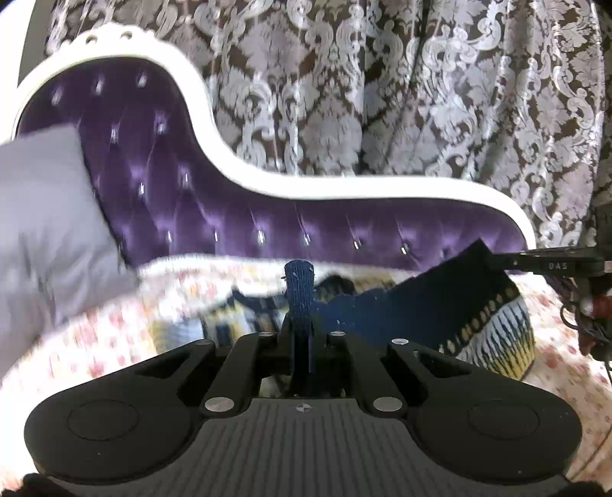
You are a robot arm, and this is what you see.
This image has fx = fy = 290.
Q: between the spot at (499,203) and the spot at (228,49) which is further from camera
Answer in a sentence.
A: Between the spot at (499,203) and the spot at (228,49), the more distant from the lens is the spot at (499,203).
Q: how far away is the spot at (169,55) from the camera in this shot
Roughly is fine. Answer in a sentence.
A: The spot at (169,55) has a depth from the camera of 45 cm.
Q: Depth reading at the spot at (177,264)? Roughly is fine. Answer in a sentence.
A: The spot at (177,264) appears at a camera distance of 50 cm.
Q: Depth estimate for the spot at (468,171), please. Roughly is fine. Answer in a sentence.
A: The distance from the camera to the spot at (468,171) is 55 cm.
Q: What's the distance to the spot at (208,270) from the camera position? Roughly is fine. Answer in a sentence.
A: As far as I can tell, the spot at (208,270) is 49 cm from the camera.
